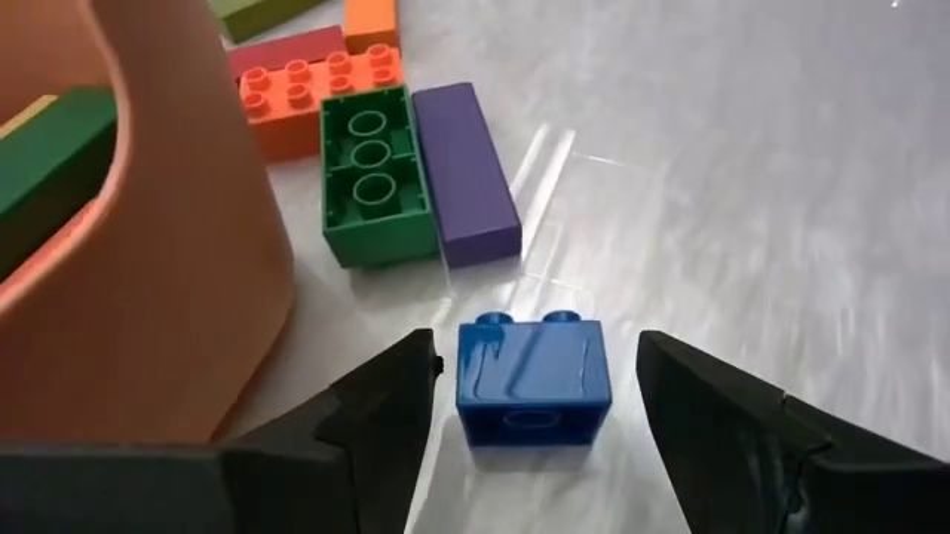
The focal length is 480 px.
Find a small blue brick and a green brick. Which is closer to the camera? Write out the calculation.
Small blue brick: at (530, 380), depth ~ 10.4 cm
Green brick: at (373, 172), depth ~ 15.4 cm
Depths: 10.4 < 15.4
Closer: small blue brick
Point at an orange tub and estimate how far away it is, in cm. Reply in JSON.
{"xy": [135, 252], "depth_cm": 7.8}
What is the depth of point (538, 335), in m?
0.110
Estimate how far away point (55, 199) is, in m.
0.123
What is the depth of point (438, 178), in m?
0.158
